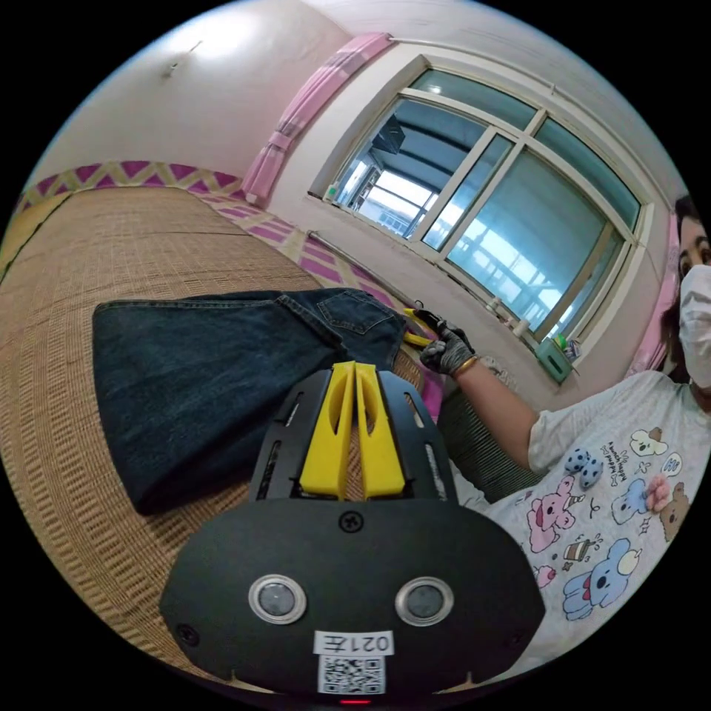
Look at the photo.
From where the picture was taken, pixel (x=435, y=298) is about 105.8 centimetres away.
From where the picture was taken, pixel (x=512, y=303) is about 103.3 centimetres away.
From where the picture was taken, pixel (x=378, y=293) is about 91.9 centimetres away.
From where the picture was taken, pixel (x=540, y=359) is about 88.1 centimetres away.
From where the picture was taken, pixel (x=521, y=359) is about 95.3 centimetres away.
